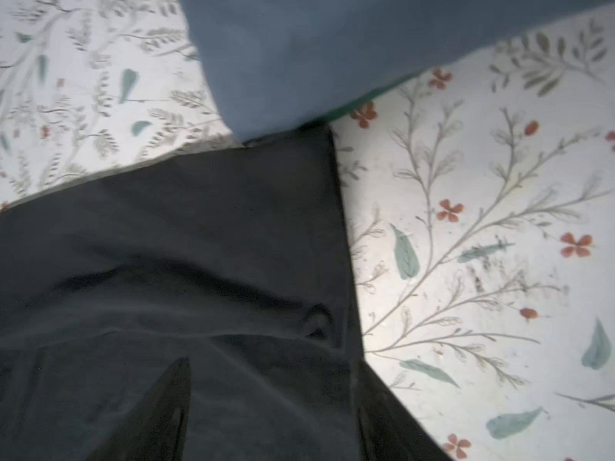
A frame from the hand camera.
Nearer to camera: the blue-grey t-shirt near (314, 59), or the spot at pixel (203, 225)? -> blue-grey t-shirt near (314, 59)
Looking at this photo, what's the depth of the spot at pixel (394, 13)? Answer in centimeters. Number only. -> 12.1
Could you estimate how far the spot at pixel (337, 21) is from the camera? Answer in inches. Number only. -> 4.9
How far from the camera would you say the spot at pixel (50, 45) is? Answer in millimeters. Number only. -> 227
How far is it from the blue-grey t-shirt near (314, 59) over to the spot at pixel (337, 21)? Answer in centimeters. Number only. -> 1.8
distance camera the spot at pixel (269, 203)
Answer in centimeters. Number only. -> 18.4
